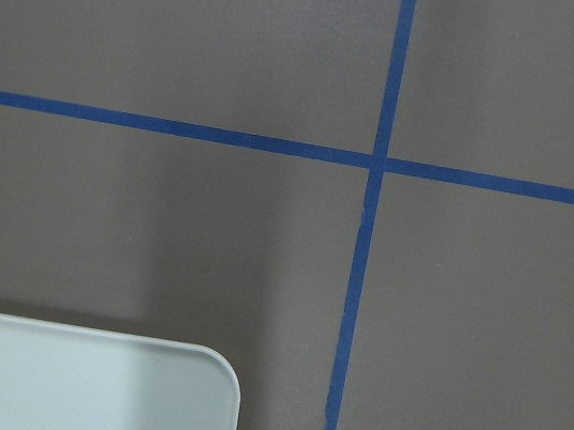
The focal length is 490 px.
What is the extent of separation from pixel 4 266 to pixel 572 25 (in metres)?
0.441

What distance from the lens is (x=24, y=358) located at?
1.187 ft

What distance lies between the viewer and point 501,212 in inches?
13.65

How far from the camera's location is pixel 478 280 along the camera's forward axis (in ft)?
1.145

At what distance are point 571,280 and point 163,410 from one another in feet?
0.990

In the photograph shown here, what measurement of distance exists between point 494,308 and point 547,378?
0.198ft

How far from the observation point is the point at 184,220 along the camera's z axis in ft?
1.169

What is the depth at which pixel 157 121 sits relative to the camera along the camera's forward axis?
0.354 metres

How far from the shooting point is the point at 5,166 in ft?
1.182

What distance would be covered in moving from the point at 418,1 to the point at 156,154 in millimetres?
215

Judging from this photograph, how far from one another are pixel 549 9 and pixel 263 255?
0.263 metres

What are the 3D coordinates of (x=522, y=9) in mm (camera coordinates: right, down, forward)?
(163, -143, 341)

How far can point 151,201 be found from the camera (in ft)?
1.170

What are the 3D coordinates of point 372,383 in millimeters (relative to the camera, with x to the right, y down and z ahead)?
(60, 119, 355)

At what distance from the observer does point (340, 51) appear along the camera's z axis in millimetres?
347

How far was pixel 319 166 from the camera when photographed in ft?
1.151

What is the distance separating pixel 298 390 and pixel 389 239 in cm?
12.6

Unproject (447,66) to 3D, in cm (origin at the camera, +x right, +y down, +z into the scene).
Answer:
(11.2, -10.4, 34.4)
